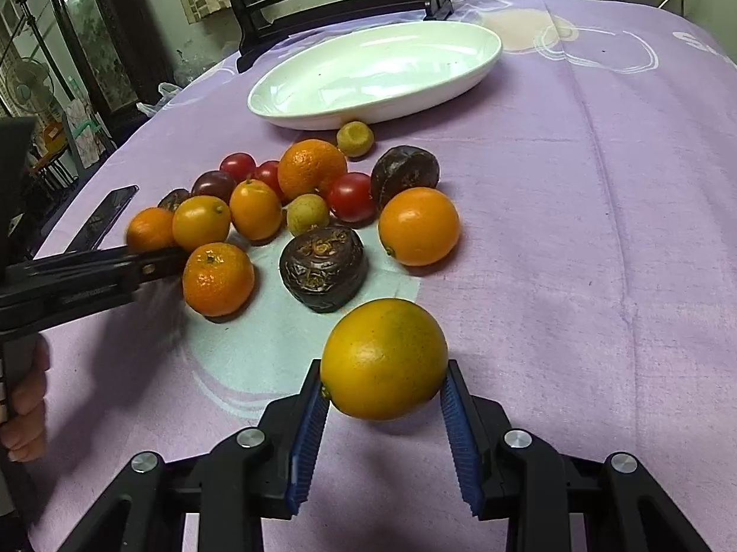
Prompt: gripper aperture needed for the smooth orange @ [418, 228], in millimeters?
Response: To grasp the smooth orange @ [418, 228], the gripper must open about 38 millimeters.

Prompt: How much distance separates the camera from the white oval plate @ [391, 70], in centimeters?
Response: The range from the camera to the white oval plate @ [391, 70] is 34.5 centimeters.

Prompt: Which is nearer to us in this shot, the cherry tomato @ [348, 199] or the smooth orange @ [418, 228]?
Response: Checking the cherry tomato @ [348, 199] against the smooth orange @ [418, 228], the one with less depth is the smooth orange.

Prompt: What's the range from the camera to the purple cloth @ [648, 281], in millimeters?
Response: From the viewpoint of this photo, the purple cloth @ [648, 281] is 143 millimeters away.

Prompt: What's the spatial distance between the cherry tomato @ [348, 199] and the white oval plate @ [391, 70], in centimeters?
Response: The segment joining the cherry tomato @ [348, 199] and the white oval plate @ [391, 70] has a length of 23.0 centimeters.

